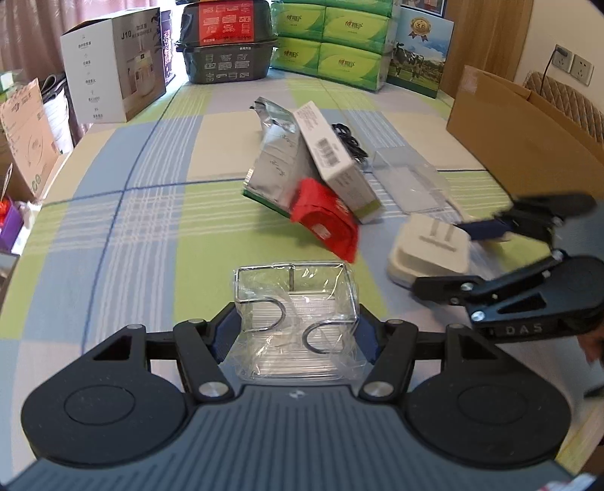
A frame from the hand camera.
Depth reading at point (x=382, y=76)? 0.501 m.
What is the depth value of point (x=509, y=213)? 0.181 m.
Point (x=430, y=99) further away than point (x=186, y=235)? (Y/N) Y.
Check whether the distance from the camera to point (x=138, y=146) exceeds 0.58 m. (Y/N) N.
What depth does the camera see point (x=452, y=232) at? 0.193 m.
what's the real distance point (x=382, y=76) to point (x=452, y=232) 0.461 m.
